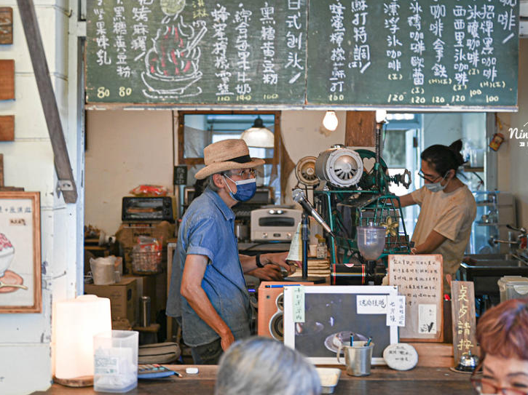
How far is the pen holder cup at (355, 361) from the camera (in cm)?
275.4
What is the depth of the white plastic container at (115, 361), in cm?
262.1
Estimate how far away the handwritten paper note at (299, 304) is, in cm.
289.3
